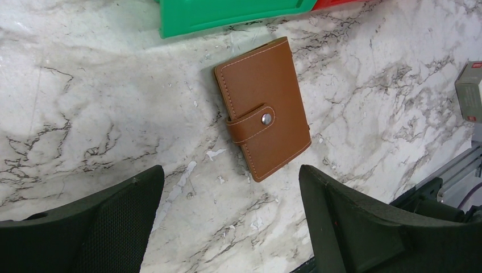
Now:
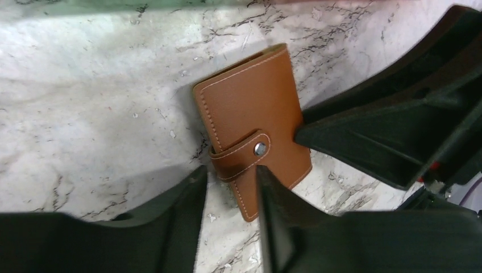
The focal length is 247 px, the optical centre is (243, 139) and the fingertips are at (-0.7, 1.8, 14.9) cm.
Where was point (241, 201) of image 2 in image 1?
[251, 163]
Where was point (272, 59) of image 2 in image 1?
[275, 47]
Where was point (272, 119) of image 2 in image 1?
[276, 96]
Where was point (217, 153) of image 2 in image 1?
[232, 120]
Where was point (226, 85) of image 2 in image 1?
[240, 65]
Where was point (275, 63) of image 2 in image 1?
[278, 52]
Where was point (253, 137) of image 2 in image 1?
[260, 108]
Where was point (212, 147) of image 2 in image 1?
[228, 115]
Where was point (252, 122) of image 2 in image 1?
[260, 97]
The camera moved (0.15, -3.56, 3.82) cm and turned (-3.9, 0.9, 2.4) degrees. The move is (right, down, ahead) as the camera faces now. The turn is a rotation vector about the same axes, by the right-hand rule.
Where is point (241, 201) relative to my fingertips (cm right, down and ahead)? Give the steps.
Same point in image 1: (251, 163)
Lens distortion: small
Corrected for the turn = (251, 163) rotated by (3.9, -0.9, -2.4) degrees = (248, 146)
Parallax in y = 146 - 201 = -55 px
Pixels from centre = 146 - 139 = 7 px
Depth = (focal length · move down - pixels from centre · move ahead) / parallax = (247 · (-3.56) - 7 · 3.82) / (-55) = (-879.32 - 26.74) / (-55) = -906.06 / (-55) = 16.5 cm
Right of the camera = (x - centre x) · depth / focal length = (241 - 243) · 16.5 / 247 = -0.1 cm
Down from the camera = (y - centre y) · depth / focal length = (201 - 139) · 16.5 / 247 = 4.1 cm
From the fingertips = (right, down, depth) - fingertips = (-0.1, 4.1, 16.5) - (-0.7, 1.8, 14.9) = (0.6, 2.3, 1.6) cm
Would closing now pinch that exact spot? no
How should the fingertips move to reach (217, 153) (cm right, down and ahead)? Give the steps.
Same point in image 1: (232, 120)
Lens distortion: small
Corrected for the turn = (232, 120) rotated by (3.9, -0.9, -2.4) degrees = (227, 104)
Parallax in y = 104 - 153 = -49 px
Pixels from centre = 104 - 139 = -35 px
Depth = (focal length · move down - pixels from centre · move ahead) / parallax = (247 · (-3.56) - (-35) · 3.82) / (-49) = (-879.32 - (-133.7)) / (-49) = -745.62 / (-49) = 15.2 cm
Right of the camera = (x - centre x) · depth / focal length = (217 - 243) · 15.2 / 247 = -1.6 cm
Down from the camera = (y - centre y) · depth / focal length = (153 - 139) · 15.2 / 247 = 0.9 cm
From the fingertips = (right, down, depth) - fingertips = (-1.6, 0.9, 15.2) - (-0.7, 1.8, 14.9) = (-0.9, -0.9, 0.3) cm
Would closing now pinch that exact spot? maybe
